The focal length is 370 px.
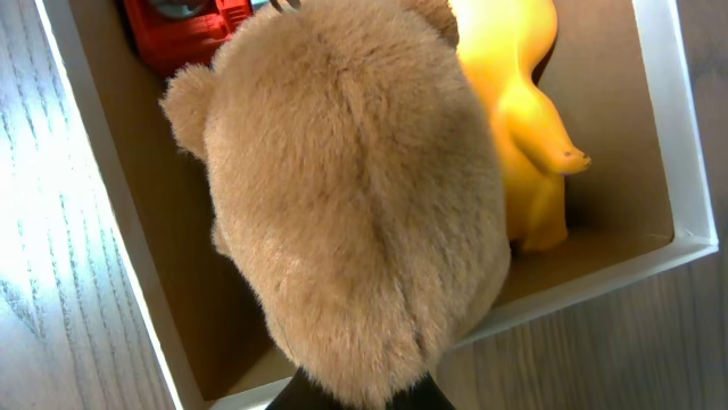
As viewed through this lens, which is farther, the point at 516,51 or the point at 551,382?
the point at 551,382

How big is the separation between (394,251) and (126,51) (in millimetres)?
133

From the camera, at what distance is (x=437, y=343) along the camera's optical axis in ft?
0.228

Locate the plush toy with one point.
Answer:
(354, 194)

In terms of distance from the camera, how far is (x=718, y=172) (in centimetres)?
24.9

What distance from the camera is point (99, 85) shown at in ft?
0.354

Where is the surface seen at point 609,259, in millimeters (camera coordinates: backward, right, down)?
(-135, 92, 21)

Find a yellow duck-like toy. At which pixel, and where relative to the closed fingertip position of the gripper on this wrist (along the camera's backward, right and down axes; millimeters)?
(523, 126), offset (-50, 64, -65)

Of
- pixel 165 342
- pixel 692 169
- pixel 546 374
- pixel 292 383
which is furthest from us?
pixel 546 374

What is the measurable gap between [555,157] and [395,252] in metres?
0.099

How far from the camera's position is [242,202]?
0.235 feet

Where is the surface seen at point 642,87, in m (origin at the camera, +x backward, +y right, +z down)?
(-0.136, 0.105, -0.043)

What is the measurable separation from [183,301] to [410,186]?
3.56 inches

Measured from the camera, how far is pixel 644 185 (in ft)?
0.472

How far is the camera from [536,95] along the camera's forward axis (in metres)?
0.146

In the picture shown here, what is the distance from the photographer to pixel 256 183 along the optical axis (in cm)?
7.1

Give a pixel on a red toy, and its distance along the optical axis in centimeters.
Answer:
[183,26], 14.6 centimeters

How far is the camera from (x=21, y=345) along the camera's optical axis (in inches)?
7.61

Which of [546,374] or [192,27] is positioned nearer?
[192,27]
